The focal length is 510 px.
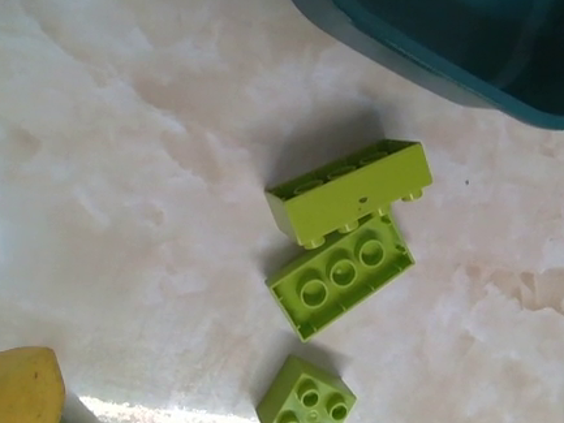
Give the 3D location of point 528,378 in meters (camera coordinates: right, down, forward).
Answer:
(0.140, 0.095, 0.286)

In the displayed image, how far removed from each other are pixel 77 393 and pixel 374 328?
136mm

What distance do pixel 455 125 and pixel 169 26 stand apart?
14.0cm

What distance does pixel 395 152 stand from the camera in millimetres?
208

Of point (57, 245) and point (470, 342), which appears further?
point (470, 342)

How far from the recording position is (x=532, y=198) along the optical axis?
266 millimetres

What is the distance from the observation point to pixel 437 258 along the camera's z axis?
10.09 inches

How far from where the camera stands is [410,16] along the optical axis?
22.7 cm

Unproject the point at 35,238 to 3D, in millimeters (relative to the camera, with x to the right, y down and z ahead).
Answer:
(-96, 11, 206)

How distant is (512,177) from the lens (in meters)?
0.261

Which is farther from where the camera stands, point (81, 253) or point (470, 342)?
point (470, 342)

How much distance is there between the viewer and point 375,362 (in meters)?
0.257

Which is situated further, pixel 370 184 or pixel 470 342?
pixel 470 342

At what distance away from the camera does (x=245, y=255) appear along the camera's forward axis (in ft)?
0.753

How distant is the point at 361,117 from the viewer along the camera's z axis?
0.233 m

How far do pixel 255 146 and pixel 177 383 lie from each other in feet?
0.360

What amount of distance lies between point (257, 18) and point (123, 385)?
166mm

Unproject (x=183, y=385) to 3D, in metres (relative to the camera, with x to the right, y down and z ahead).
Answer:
(-0.043, 0.077, 0.232)

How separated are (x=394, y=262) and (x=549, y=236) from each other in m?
0.101

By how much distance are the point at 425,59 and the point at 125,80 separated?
0.116m

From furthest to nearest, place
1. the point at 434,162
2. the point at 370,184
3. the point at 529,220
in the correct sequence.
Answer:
the point at 529,220, the point at 434,162, the point at 370,184

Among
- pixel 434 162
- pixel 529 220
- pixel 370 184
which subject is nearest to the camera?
pixel 370 184

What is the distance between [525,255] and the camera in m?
0.271
